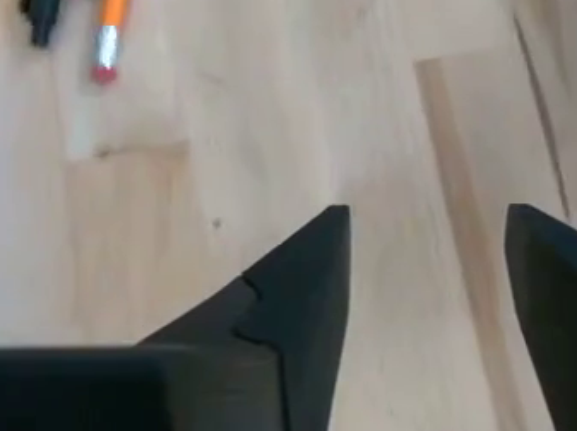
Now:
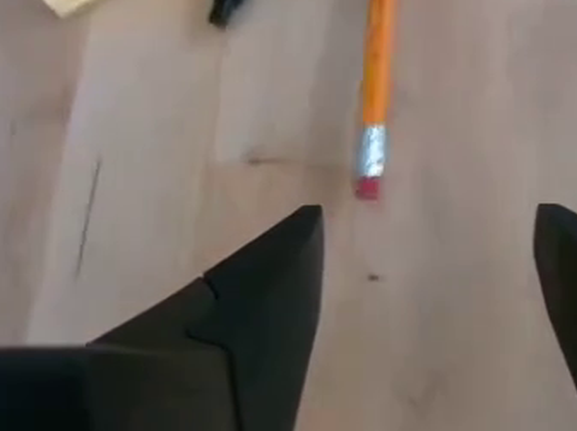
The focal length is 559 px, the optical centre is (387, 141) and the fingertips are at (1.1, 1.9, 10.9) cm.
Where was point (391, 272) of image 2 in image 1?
[227, 219]
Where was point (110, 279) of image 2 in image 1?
[6, 275]
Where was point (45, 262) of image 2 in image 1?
out of view
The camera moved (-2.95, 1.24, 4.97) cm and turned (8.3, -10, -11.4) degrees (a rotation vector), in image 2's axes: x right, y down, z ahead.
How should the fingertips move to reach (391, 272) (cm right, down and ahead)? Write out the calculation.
In image 1: (227, 219)
Lens distortion: small
Corrected for the turn = (227, 219) rotated by (-8.3, 10, 11.4) degrees = (305, 275)
Parallax in x = 305 - 391 = -86 px
Pixels from centre = 305 - 387 = -82 px
Depth = (focal length × move right - pixels from centre × move ahead) / parallax = (559 × (-2.95) - (-82) × 4.97) / (-86) = (-1649.05 - (-407.54)) / (-86) = -1241.51 / (-86) = 14.4 cm
Right of the camera = (x - centre x) × depth / focal length = (391 - 387) × 14.4 / 559 = 0.1 cm
Down from the camera = (y - centre y) × depth / focal length = (272 - 141) × 14.4 / 559 = 3.4 cm
From the fingertips = (right, down, depth) - fingertips = (0.1, 3.4, 14.4) - (1.1, 1.9, 10.9) = (-1.0, 1.5, 3.5) cm
Between the fingers? no
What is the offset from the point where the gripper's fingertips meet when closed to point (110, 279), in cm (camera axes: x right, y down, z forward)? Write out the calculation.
In image 1: (6, 275)
Lens distortion: small, but the point shifts too little to triangulate reliably
Depth ≈ 15.3 cm
Right of the camera = (x - centre x) × depth / focal length = (110 - 387) × 15.3 / 559 = -7.6 cm
Down from the camera = (y - centre y) × depth / focal length = (279 - 141) × 15.3 / 559 = 3.8 cm
From the fingertips = (right, down, depth) - fingertips = (-7.6, 3.8, 15.3) - (1.1, 1.9, 10.9) = (-8.7, 1.9, 4.4) cm
Between the fingers? no
